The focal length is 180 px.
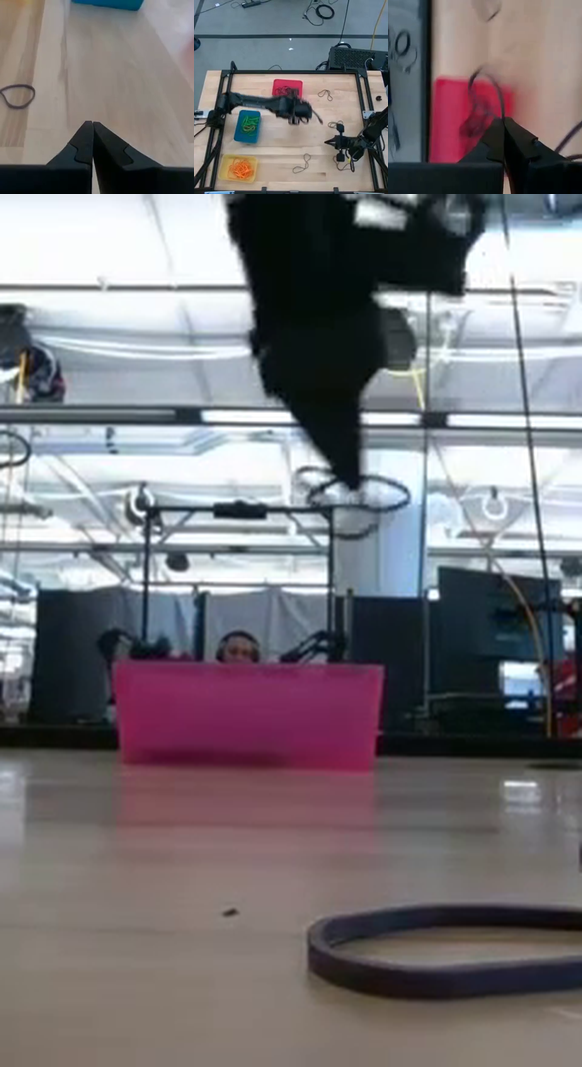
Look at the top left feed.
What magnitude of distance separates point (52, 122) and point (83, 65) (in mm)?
113

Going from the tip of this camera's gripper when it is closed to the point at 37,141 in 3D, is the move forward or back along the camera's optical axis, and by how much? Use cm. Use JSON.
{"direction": "forward", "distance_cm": 6.8}

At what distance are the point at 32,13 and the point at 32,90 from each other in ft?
0.70

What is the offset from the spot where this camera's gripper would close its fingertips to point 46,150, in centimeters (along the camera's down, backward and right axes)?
(3.6, -6.3, -5.0)

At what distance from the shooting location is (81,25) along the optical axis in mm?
347

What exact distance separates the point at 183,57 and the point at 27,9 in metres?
0.33

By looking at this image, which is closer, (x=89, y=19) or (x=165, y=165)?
(x=165, y=165)

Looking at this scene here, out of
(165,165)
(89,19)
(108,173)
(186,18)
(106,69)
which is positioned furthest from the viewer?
(186,18)

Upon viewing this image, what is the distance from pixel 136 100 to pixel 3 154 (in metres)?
0.17

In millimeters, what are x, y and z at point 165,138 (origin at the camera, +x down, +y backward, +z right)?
(49, -213, 79)

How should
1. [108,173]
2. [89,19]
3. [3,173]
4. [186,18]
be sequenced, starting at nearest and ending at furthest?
[3,173]
[108,173]
[89,19]
[186,18]

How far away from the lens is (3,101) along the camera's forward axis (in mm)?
199

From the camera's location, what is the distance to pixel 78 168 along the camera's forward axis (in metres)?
0.03

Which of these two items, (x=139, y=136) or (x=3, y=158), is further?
(x=139, y=136)

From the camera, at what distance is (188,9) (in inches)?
19.69

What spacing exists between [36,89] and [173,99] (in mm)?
190

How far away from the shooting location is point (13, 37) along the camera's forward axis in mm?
281

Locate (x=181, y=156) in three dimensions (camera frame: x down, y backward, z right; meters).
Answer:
(0.065, -0.202, 0.092)

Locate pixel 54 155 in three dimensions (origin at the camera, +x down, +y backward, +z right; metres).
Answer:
(0.059, -0.172, -0.043)

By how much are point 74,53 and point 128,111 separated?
0.13 m

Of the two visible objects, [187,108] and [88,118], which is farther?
[187,108]

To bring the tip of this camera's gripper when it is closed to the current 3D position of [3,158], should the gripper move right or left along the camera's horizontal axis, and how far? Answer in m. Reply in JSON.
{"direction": "left", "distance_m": 0.088}

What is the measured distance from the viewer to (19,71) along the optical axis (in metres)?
0.23

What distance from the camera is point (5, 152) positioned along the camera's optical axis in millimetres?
162

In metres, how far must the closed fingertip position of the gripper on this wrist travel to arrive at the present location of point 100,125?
0.01

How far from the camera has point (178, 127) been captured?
22.7 centimetres

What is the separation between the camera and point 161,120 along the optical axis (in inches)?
9.03
